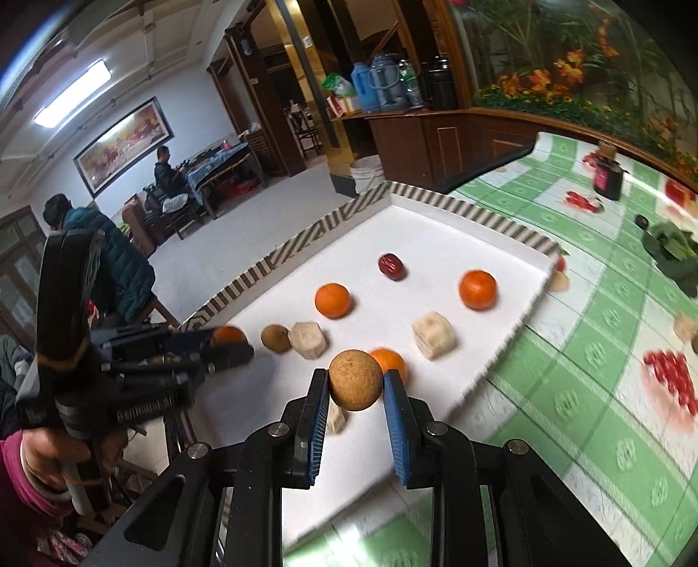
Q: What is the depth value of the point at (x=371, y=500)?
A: 136 mm.
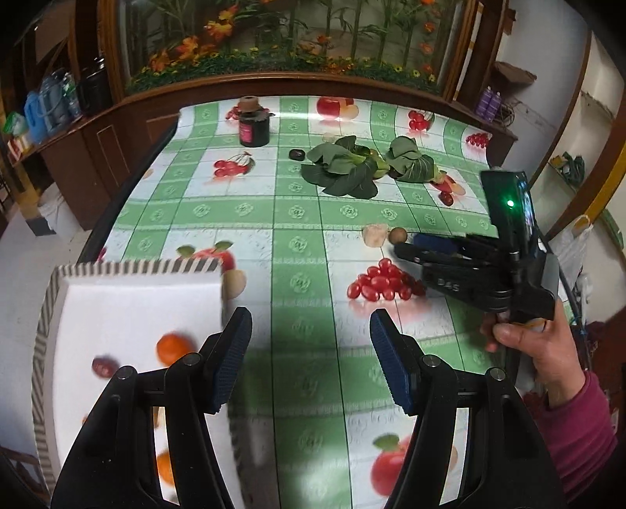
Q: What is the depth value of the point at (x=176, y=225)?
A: 277 mm.
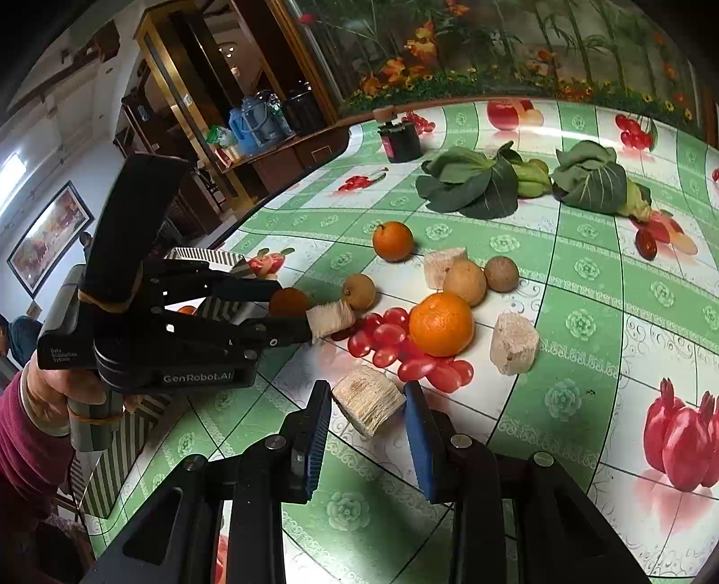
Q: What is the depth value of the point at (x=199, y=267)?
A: 188 mm.
